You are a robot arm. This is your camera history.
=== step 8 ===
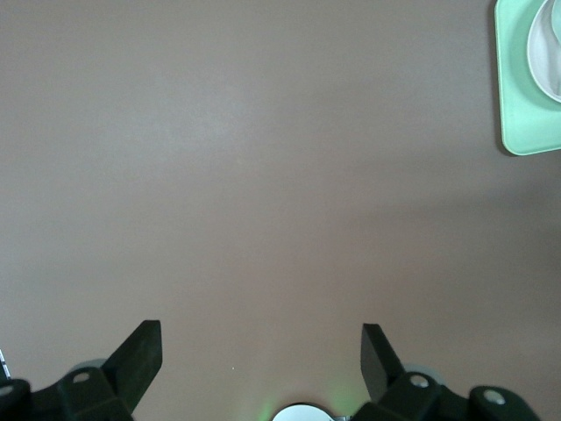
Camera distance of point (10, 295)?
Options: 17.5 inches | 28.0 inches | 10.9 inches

28.0 inches

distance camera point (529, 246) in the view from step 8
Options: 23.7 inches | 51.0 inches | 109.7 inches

23.7 inches

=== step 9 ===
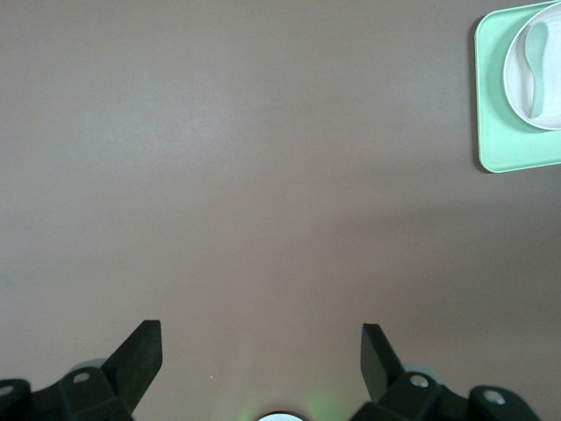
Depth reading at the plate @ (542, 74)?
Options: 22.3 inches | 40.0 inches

22.3 inches

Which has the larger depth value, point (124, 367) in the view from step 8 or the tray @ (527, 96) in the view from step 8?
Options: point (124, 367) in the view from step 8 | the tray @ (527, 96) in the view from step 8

the tray @ (527, 96) in the view from step 8

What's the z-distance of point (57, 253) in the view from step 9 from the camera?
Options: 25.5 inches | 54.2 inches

25.5 inches

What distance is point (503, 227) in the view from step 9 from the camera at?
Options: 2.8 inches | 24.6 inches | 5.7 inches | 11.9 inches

24.6 inches

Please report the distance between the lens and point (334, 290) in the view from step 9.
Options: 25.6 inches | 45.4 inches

25.6 inches

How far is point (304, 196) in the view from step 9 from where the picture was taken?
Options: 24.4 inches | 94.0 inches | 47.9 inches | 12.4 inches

24.4 inches

